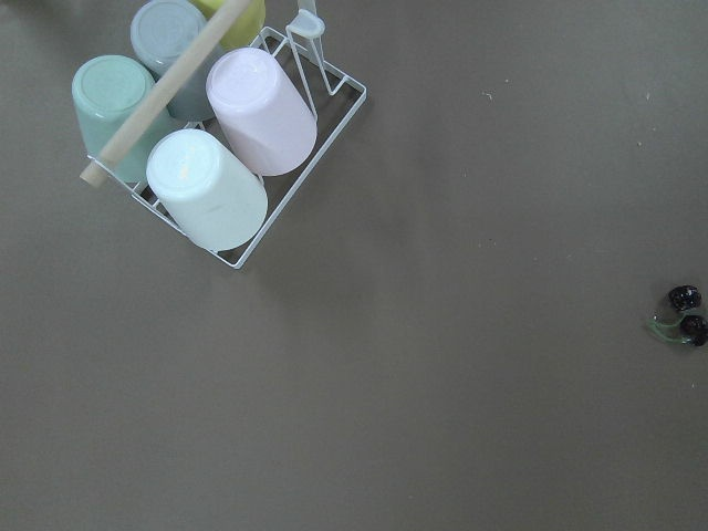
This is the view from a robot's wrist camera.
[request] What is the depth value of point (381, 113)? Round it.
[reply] Maybe 53 cm.
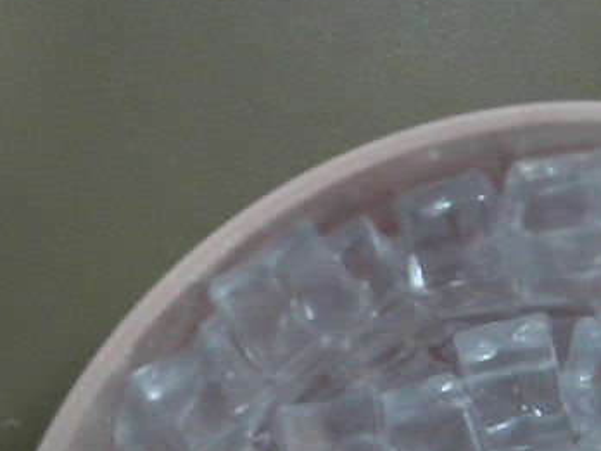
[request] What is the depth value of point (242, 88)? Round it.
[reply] Maybe 22 cm.
